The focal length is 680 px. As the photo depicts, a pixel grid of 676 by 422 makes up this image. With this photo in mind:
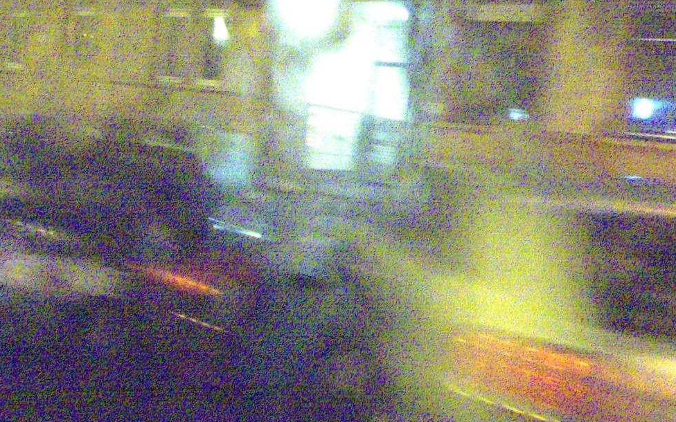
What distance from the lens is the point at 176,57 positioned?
719 inches

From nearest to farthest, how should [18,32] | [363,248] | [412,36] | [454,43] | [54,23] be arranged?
[363,248], [412,36], [454,43], [54,23], [18,32]

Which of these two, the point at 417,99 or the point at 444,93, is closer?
the point at 417,99

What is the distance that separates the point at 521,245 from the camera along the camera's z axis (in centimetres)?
221

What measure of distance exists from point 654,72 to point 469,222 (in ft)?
47.1

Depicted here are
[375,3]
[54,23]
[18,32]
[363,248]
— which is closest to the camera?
[363,248]

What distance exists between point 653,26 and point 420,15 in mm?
6448

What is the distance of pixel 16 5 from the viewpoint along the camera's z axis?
18.6m

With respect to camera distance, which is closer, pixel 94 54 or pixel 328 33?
pixel 328 33

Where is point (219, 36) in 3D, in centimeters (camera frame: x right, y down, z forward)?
(-344, -489, 1948)

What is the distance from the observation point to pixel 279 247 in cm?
782

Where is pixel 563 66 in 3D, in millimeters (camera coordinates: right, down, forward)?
(3571, -2203, 10737)

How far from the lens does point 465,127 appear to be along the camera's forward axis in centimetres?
1160

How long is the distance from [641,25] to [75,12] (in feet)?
44.2

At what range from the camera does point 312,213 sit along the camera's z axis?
10535 mm

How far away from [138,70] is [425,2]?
945 centimetres

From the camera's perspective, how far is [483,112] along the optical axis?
14.0 m

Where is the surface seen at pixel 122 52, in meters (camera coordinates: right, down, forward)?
(-5.10, -3.60, 15.84)

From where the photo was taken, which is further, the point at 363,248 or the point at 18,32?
the point at 18,32

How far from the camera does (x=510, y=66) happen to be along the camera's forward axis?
14839 millimetres

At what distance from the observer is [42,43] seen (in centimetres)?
1748

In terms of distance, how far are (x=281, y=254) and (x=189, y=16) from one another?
9.08 meters

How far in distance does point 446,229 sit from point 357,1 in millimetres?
11181
